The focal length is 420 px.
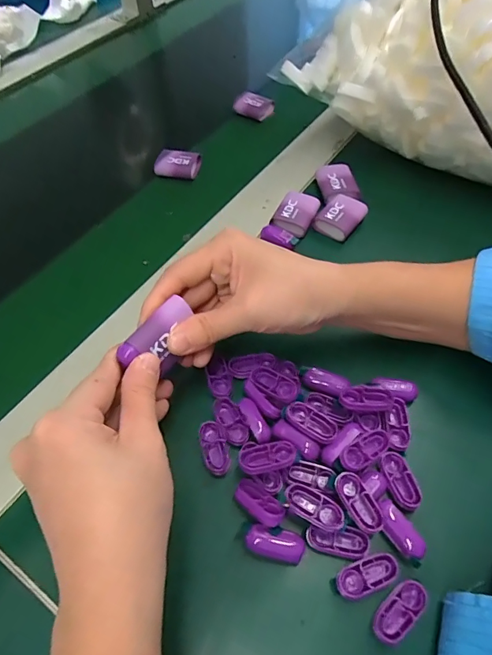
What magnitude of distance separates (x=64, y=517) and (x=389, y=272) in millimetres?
223

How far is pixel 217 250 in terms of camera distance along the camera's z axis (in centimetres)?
25.3

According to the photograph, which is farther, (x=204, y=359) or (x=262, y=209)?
(x=262, y=209)

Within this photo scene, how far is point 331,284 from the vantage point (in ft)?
0.84

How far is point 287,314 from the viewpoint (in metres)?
0.25

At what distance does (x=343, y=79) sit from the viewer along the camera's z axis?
0.38 meters

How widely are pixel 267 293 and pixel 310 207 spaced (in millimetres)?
177

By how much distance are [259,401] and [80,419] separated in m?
0.13

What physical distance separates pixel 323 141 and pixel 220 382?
0.32 metres

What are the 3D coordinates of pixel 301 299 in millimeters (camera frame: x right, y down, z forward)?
(33, -17, 247)

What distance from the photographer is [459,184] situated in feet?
1.36

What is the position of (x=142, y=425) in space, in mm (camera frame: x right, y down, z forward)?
(-51, 48, 209)

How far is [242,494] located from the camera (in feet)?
0.82

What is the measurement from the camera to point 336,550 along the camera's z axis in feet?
0.77

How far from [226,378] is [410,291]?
0.13m

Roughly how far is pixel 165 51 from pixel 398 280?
2.455 feet

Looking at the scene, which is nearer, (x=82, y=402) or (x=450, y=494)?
(x=82, y=402)

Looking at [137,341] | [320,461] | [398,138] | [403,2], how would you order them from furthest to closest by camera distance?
1. [398,138]
2. [403,2]
3. [320,461]
4. [137,341]

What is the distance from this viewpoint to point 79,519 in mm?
176

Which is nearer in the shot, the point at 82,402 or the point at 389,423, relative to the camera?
the point at 82,402

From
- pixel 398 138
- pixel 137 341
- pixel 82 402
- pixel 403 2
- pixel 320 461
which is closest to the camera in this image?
pixel 82 402

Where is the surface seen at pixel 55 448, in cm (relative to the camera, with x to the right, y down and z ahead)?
(-8.1, 5.1, 18.0)

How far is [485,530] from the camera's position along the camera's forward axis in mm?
249
